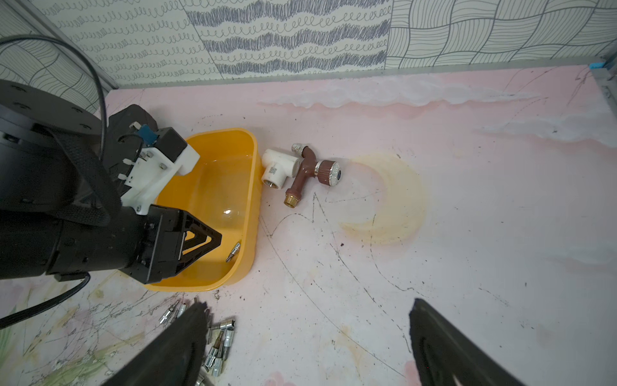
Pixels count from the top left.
d(the surface at column 215, row 184, the surface at column 253, row 235): 6 inches
depth of the surface at column 253, row 235: 13 inches
depth reading for the surface at column 553, row 90: 14 inches
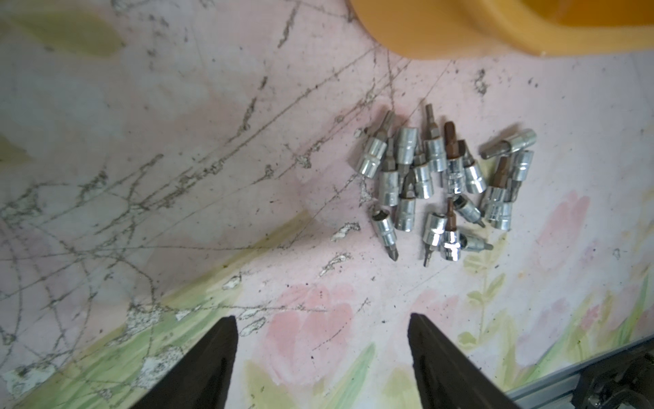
d(the surface at column 285, row 367, the surface at column 555, row 385): 13 inches
depth of the surface at column 285, row 367: 6 inches
depth reading for the surface at column 181, row 356: 5 inches
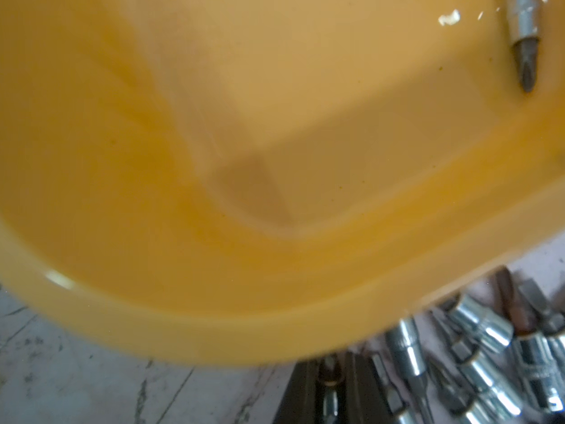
d(the surface at column 457, row 56, the surface at column 334, row 20): 2 inches
depth of the surface at column 457, row 56: 4 inches
depth reading for the surface at column 428, row 159: 4 inches
